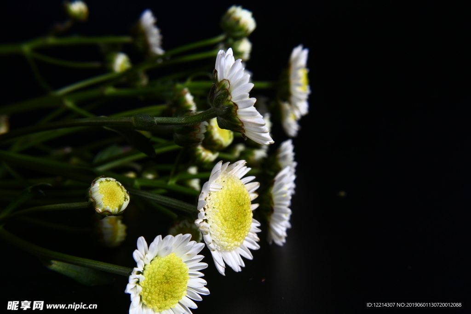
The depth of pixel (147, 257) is 0.129 metres.
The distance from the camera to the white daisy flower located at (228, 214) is 0.139 metres.
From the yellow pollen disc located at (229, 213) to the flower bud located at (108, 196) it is 0.028 metres.
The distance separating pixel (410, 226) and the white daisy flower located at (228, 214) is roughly 0.081 metres.
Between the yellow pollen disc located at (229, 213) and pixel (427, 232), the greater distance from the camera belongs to pixel (427, 232).
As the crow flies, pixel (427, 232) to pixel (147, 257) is 0.102 metres.
